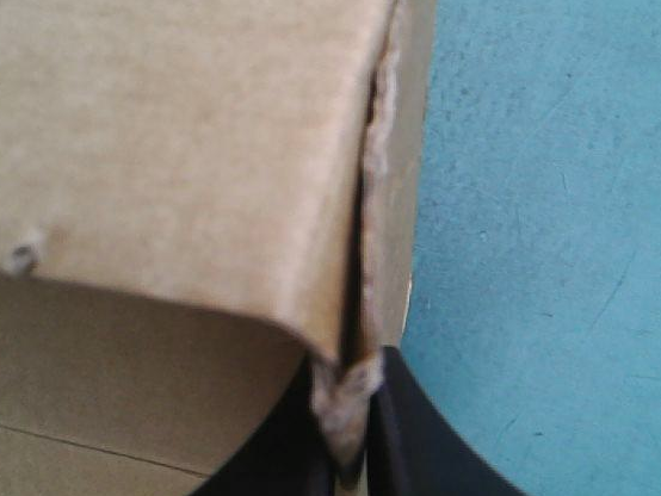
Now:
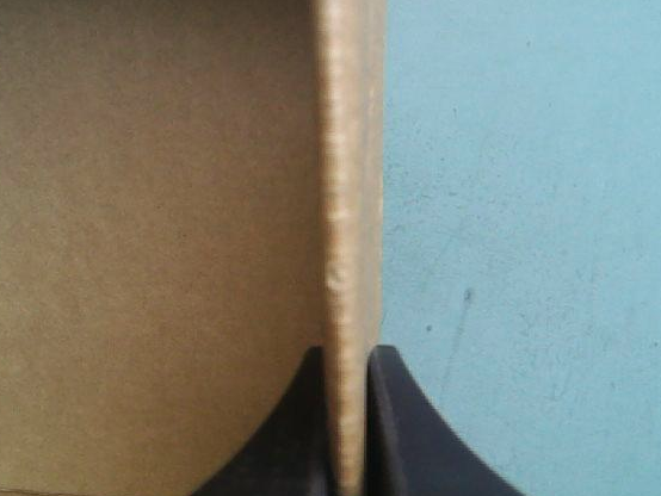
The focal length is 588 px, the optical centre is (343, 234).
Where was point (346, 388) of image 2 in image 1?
moved
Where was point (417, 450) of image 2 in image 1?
on the gripper
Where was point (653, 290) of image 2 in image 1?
out of view
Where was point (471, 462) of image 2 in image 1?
on the gripper
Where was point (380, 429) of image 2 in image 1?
on the gripper
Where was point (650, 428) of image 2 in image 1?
out of view
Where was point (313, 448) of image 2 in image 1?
on the gripper
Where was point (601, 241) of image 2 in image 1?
out of view
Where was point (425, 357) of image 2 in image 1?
out of view
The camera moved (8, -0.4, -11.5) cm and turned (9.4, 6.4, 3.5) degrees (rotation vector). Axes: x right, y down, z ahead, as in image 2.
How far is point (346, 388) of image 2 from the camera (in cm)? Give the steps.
Match in image 1: it moved, so can't triangulate
Depth ~ 9.1 cm
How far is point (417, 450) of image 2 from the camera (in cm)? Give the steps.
Match in image 1: it moves with the camera, so can't triangulate
Depth ~ 8.1 cm
